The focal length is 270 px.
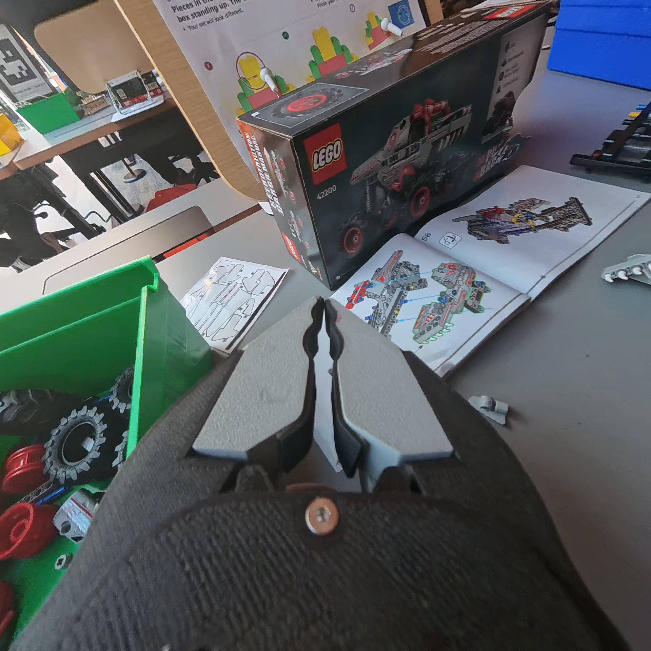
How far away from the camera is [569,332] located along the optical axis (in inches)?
8.03

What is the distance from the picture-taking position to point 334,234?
0.768 feet

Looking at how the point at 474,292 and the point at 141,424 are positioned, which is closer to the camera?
the point at 141,424

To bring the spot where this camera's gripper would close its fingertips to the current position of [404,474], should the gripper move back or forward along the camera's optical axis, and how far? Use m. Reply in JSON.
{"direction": "back", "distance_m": 0.092}

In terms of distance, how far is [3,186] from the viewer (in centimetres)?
117.1

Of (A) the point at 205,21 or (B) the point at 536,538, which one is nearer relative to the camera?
(B) the point at 536,538

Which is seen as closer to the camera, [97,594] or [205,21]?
[97,594]

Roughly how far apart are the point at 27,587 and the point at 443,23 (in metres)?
0.560

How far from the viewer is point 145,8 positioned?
0.737 feet

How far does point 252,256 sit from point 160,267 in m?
0.136

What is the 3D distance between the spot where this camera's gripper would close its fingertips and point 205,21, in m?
0.290

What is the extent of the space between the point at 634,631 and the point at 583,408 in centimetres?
10.2

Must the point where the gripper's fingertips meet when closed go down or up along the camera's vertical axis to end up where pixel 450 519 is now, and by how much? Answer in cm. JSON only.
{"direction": "down", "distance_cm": 5.0}

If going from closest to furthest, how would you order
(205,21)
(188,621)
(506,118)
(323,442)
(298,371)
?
(188,621) → (298,371) → (323,442) → (205,21) → (506,118)

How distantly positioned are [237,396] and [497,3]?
16.19 inches

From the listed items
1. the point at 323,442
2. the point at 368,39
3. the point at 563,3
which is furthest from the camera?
the point at 563,3

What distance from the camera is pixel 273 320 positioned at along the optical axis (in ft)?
0.896

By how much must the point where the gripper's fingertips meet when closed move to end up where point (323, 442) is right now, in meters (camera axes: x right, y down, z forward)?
(-0.001, 0.096, 0.038)

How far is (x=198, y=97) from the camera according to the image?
0.251m

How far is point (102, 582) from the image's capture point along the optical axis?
43 millimetres

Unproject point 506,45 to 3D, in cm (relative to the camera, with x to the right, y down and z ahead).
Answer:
(14.6, -22.7, 22.1)

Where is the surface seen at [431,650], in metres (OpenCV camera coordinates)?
(0.014, 0.044, 0.037)

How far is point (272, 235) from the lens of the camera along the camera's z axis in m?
0.363

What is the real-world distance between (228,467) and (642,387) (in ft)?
0.820

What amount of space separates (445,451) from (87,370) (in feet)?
0.955

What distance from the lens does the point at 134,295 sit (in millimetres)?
210

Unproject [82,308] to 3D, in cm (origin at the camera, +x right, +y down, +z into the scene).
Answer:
(-18.1, -1.3, 20.4)
